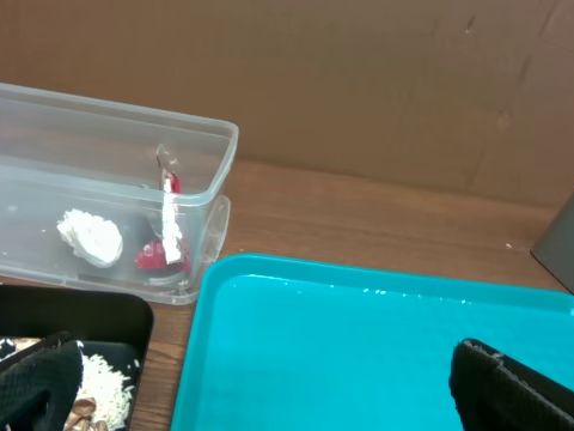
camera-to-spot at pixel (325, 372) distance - 29.4 cm
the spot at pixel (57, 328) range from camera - 27.0 cm
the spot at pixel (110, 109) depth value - 41.5 cm
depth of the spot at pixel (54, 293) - 25.9 cm
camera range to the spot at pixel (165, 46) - 53.3 cm
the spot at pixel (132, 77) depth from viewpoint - 55.4 cm
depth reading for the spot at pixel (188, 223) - 28.7 cm
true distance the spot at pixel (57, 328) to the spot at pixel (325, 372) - 19.9 cm
